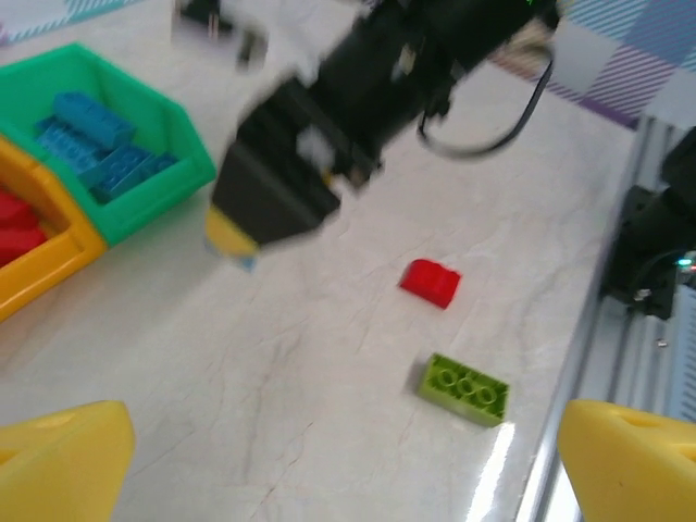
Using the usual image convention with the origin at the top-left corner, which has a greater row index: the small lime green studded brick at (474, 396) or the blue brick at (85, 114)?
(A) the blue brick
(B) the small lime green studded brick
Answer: B
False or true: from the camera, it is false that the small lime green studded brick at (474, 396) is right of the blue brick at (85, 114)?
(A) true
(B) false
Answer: B
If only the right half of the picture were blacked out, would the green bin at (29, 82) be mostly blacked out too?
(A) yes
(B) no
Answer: B
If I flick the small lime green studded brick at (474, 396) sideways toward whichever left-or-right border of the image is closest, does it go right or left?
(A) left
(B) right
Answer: B
